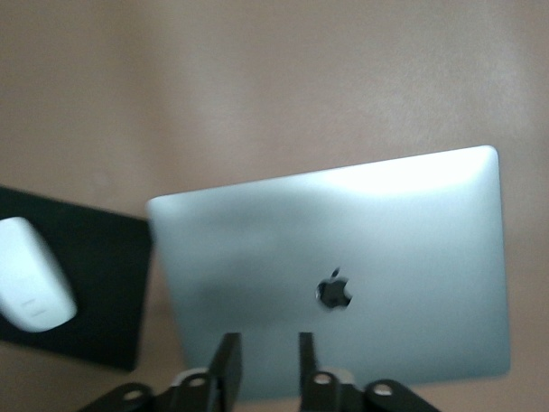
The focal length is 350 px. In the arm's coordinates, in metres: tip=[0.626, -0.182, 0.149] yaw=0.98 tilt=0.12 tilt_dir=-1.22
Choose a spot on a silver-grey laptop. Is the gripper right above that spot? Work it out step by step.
Silver-grey laptop: pixel (262, 255)
Where the gripper would land: (291, 259)
Offset right in the picture: about -0.026 m
Offset up in the picture: about 0.004 m
Picture right, in the arm's axes = (cos(yaw), sin(yaw)) = (cos(0.98), sin(0.98)) = (0.557, 0.830)
Picture up, in the arm's axes = (-sin(yaw), cos(yaw)) = (-0.830, 0.557)
Move = offset right * picture right + offset up * picture up = -0.026 * (0.557, 0.830) + 0.004 * (-0.830, 0.557) = (-0.018, -0.019) m
Target = tip + move = (0.626, -0.182) + (-0.018, -0.019) = (0.608, -0.201) m
Length of the move = sqrt((-0.018)^2 + (-0.019)^2) = 0.026 m
Lined up (within 0.02 m)? 0.026 >= 0.02, so no
